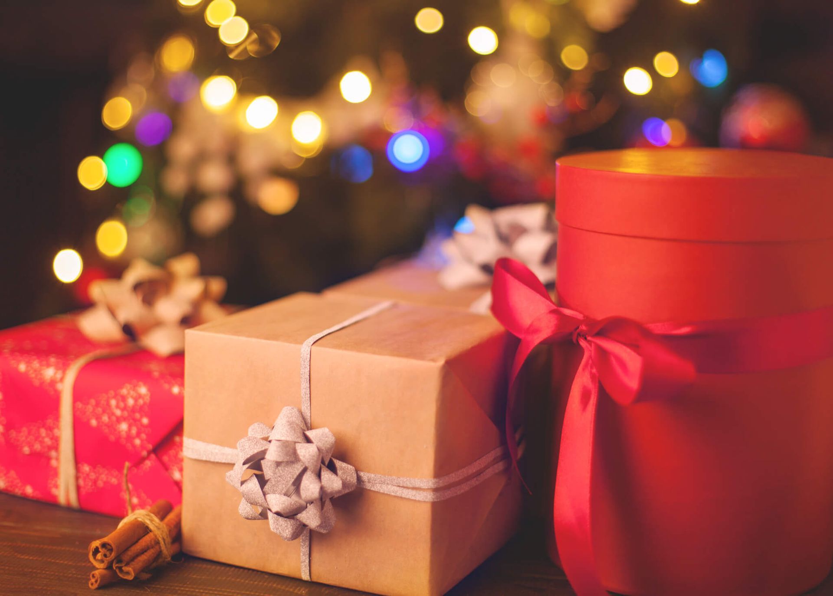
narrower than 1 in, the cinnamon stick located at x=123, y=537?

yes

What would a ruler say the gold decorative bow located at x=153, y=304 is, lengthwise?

3.4 in

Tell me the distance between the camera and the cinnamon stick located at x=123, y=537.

24.3 in

